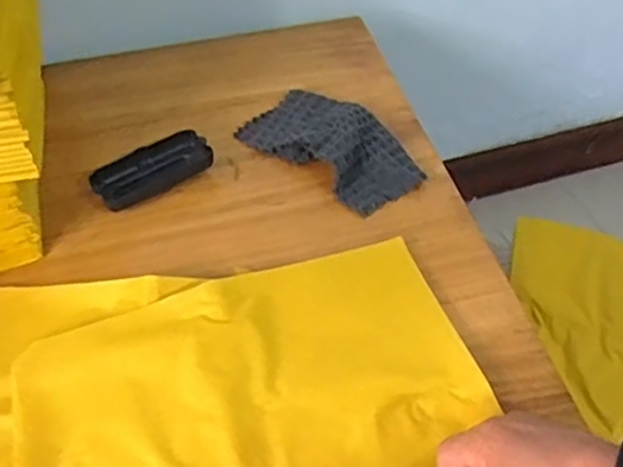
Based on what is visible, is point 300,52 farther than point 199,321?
Yes

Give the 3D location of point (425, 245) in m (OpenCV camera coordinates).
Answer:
(0.098, 0.010, 0.573)

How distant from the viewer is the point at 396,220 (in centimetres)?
59.6

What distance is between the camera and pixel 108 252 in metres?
0.59

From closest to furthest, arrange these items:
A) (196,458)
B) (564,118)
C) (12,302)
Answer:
1. (196,458)
2. (12,302)
3. (564,118)

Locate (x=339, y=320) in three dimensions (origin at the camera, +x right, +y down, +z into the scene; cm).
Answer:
(2.1, 6.6, 51.5)

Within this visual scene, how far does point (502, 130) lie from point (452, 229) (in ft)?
2.17

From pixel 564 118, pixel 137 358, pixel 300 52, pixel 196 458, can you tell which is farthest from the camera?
pixel 564 118

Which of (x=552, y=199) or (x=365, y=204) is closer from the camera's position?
(x=365, y=204)

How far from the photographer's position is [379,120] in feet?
2.24

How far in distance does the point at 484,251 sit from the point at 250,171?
0.770 ft

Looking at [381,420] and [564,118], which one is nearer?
[381,420]

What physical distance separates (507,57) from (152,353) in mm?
863

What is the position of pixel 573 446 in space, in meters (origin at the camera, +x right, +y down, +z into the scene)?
(0.137, 0.111, 0.350)

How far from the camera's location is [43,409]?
472 mm

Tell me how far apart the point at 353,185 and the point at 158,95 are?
0.26 metres

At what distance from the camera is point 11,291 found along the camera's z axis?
0.56 m

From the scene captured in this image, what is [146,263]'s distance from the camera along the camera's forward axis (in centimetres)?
57.9

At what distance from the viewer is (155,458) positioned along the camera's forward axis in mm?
446

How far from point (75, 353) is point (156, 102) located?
1.050ft

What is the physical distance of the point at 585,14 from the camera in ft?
3.51

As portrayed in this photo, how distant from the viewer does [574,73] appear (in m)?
1.13

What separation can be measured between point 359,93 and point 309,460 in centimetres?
40.2
